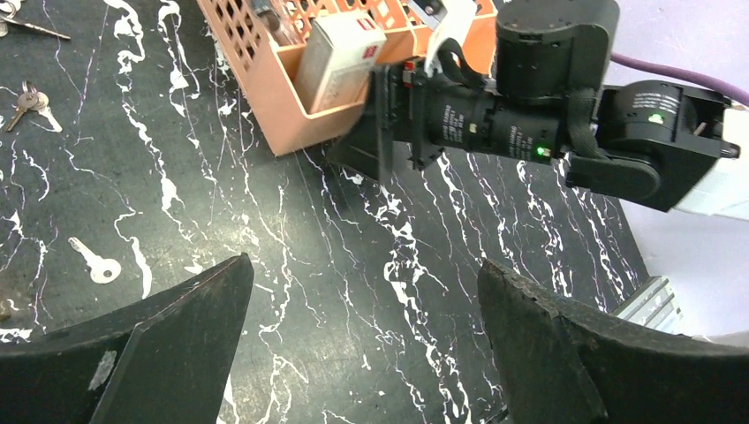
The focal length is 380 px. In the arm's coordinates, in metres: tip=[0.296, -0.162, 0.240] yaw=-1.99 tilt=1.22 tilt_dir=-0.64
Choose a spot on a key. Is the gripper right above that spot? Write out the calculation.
Key: pixel (105, 268)
Where the gripper would land: (234, 297)
Offset right in the picture ≈ -0.100 m
Offset up in the picture ≈ 0.017 m
Picture right, in the arm's axes = (cos(yaw), sin(yaw)) = (cos(-1.99), sin(-1.99)) = (-0.407, -0.913)
Picture up, in the arm's axes = (-sin(yaw), cos(yaw)) = (0.913, -0.407)
Move = offset right × picture right + offset up × picture up = -0.100 × (-0.407, -0.913) + 0.017 × (0.913, -0.407) = (0.056, 0.084) m
New position = tip + move = (0.296, -0.162) + (0.056, 0.084) = (0.352, -0.078) m
Distance to move = √(0.056² + 0.084²) = 0.101 m
Lined up (within 0.02 m)? 0.101 ≥ 0.02, so no
